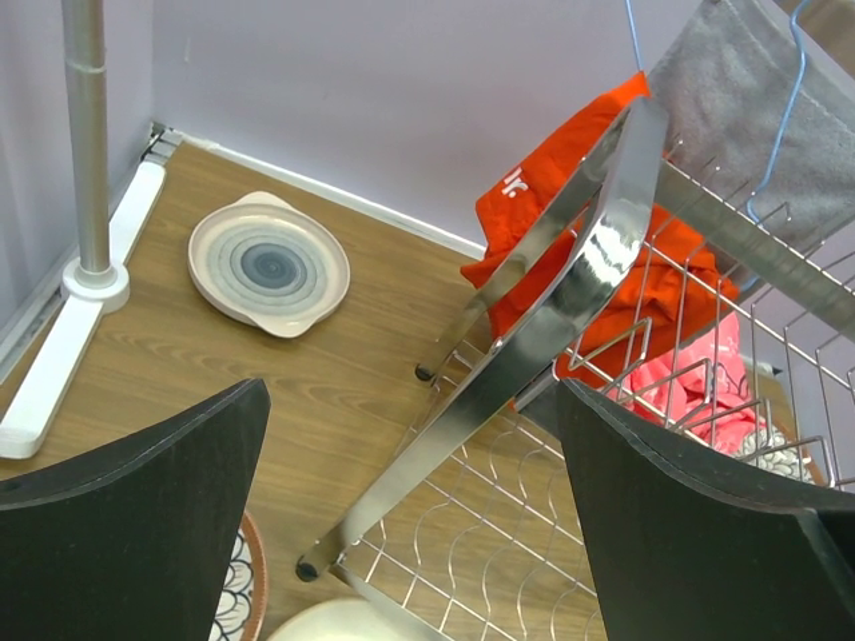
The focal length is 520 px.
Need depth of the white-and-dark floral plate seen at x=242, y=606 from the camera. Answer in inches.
16.1 inches
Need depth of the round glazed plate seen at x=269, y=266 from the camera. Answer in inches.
24.7 inches
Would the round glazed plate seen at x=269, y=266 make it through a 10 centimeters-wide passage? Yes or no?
no
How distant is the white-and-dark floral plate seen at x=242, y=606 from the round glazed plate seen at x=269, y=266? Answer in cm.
36.9 centimeters
